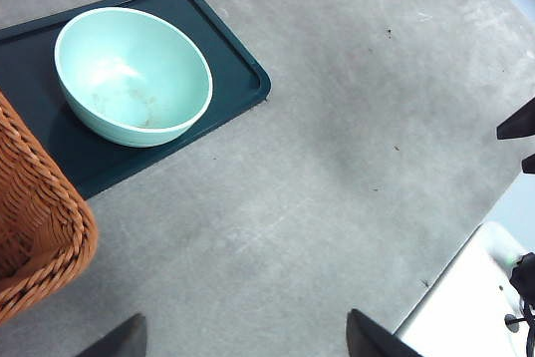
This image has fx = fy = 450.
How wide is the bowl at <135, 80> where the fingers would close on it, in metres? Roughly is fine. 0.12 m.
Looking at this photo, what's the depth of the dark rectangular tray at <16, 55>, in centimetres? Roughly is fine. 38 cm.
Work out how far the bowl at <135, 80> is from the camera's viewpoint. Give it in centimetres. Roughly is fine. 42 cm.
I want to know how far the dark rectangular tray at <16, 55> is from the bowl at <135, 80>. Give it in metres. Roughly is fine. 0.10 m.
